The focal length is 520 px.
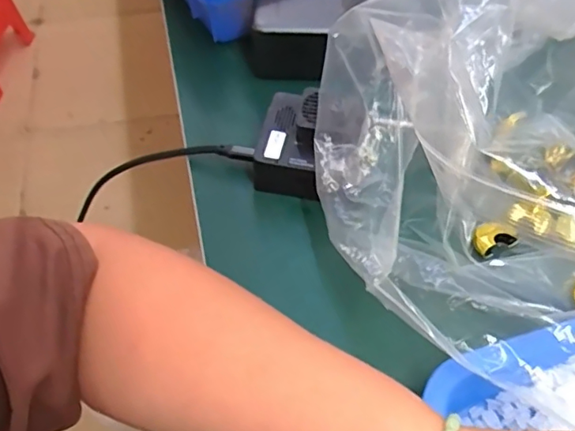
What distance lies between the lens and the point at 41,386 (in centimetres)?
24.3

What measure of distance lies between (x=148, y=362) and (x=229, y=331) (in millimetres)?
39

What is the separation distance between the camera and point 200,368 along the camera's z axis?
9.27 inches

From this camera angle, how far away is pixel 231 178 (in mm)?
391

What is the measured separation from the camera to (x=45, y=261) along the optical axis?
248mm

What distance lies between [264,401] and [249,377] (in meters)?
0.012

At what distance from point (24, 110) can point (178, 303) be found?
1433 millimetres

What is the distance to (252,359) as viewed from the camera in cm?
23.4

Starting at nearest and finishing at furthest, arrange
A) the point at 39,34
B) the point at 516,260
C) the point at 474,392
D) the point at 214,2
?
the point at 474,392 → the point at 516,260 → the point at 214,2 → the point at 39,34

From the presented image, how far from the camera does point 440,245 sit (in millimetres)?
327

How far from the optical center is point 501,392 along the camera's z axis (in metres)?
0.276

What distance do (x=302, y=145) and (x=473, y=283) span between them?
0.145 meters

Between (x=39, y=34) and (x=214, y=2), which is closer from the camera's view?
(x=214, y=2)

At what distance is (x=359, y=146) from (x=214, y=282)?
0.443ft

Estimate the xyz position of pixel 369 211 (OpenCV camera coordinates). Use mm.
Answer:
(48, -3, 309)

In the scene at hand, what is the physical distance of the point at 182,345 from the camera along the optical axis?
0.240 metres

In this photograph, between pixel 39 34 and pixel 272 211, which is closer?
pixel 272 211

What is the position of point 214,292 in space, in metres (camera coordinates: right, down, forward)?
(-0.036, 0.038, 0.256)

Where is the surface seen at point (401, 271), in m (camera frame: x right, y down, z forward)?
(0.066, 0.033, 0.302)

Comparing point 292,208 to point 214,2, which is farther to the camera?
point 214,2

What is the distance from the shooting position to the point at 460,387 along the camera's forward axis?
0.275 meters

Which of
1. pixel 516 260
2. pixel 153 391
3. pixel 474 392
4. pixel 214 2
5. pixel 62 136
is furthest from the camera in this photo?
pixel 62 136

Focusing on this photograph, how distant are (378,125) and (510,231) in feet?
0.365
